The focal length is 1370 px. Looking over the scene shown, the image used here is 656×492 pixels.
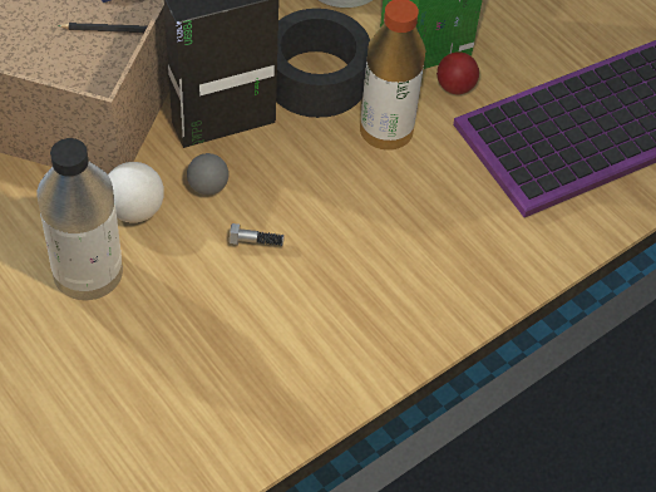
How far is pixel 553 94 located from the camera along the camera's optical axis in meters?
1.388

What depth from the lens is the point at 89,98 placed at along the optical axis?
122.1 centimetres

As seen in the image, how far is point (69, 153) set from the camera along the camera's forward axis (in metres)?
1.115

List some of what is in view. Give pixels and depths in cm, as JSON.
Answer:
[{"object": "keyboard", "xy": [611, 118], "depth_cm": 137.1}, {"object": "ball", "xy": [207, 173], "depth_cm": 128.1}]

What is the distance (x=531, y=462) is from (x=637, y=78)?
44.6 cm

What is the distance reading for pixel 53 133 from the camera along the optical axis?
1.279 metres

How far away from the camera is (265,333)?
1.224 meters

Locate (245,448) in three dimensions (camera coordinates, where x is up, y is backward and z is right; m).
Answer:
(-0.170, -1.156, -0.070)

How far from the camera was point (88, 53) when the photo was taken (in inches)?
55.45

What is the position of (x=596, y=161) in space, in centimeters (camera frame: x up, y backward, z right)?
(8.2, -133.8, 26.0)

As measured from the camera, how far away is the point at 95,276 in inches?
47.61

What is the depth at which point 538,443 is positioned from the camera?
1147 millimetres
